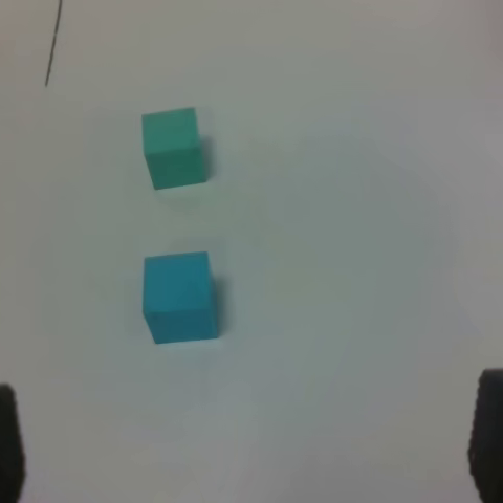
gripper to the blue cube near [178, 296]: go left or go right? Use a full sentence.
Relative to the end effector, the blue cube near [178, 296] falls on the left.
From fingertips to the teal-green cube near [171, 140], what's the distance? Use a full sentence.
Right now, the teal-green cube near [171, 140] is 359 mm from the gripper tips.
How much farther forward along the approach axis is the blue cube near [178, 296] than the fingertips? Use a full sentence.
Counting only the direction the gripper points, the blue cube near [178, 296] is ahead of the jaw tips by 234 mm.
